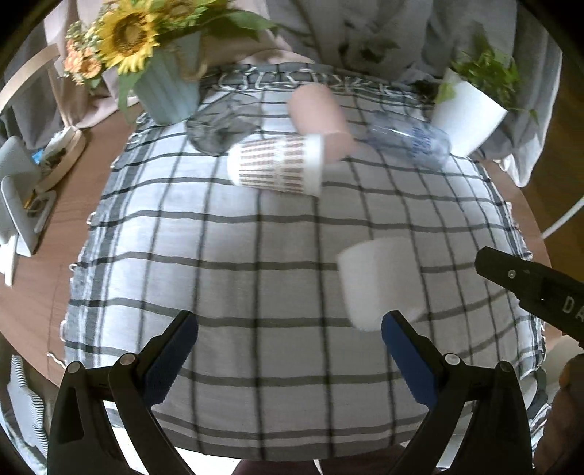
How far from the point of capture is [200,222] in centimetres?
22.7

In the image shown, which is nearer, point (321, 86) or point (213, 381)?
point (213, 381)

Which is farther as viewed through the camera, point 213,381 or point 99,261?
point 99,261

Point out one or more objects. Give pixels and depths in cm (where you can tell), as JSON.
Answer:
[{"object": "sunflower vase", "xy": [164, 88], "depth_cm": 24.0}, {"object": "patterned white cup", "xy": [277, 164], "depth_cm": 20.1}, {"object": "clear glass", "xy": [409, 139]}, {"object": "checked cloth", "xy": [256, 238], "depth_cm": 22.2}, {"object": "plain white cup", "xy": [380, 281]}, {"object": "white plant pot", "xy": [467, 113]}]

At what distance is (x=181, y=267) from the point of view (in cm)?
20.4

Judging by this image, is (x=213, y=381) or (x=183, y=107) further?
(x=183, y=107)

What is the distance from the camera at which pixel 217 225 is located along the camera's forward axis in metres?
0.226

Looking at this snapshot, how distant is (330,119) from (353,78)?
0.263 m

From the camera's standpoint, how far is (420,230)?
0.782ft

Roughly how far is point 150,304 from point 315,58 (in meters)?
0.550

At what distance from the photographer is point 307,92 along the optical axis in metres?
0.249

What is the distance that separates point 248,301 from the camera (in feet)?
0.639

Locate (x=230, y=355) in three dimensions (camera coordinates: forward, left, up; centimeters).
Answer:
(17.3, 5.0, -9.2)

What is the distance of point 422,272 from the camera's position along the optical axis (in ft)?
0.705

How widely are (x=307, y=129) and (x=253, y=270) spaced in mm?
177

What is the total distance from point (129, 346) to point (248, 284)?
141mm

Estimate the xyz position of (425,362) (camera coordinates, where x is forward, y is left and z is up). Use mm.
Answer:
(63, -49, -41)

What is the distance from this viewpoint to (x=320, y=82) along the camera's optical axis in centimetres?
37.1
